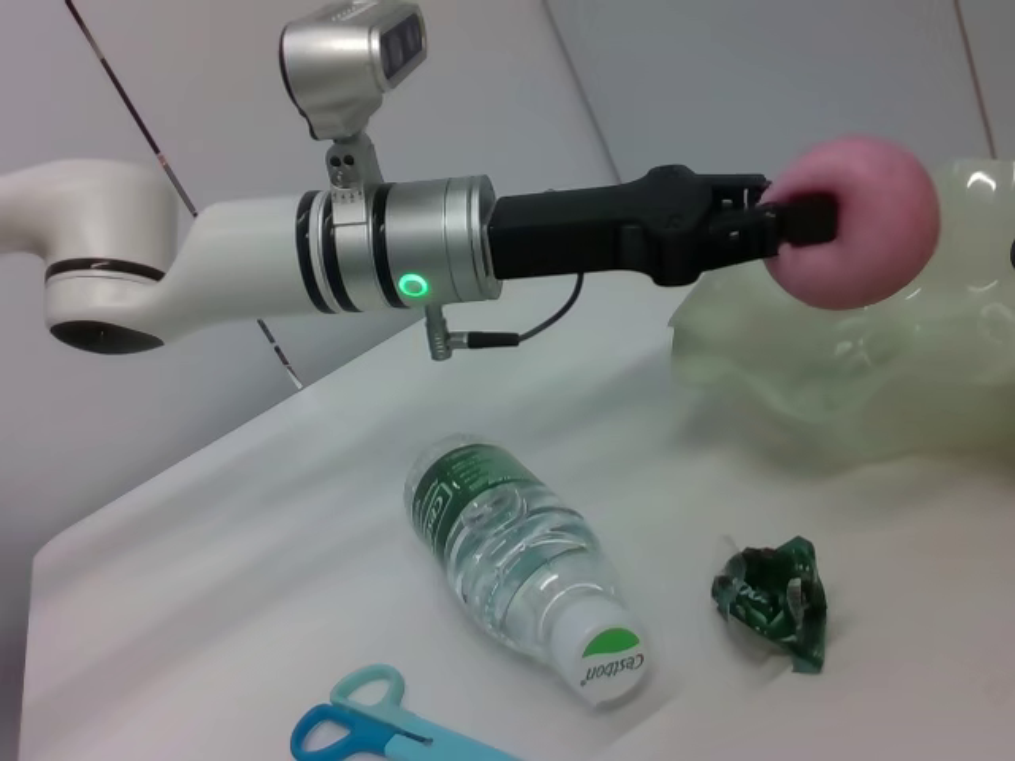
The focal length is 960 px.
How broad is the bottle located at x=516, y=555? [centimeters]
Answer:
5.9
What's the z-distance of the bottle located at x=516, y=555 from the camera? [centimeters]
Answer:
36.1
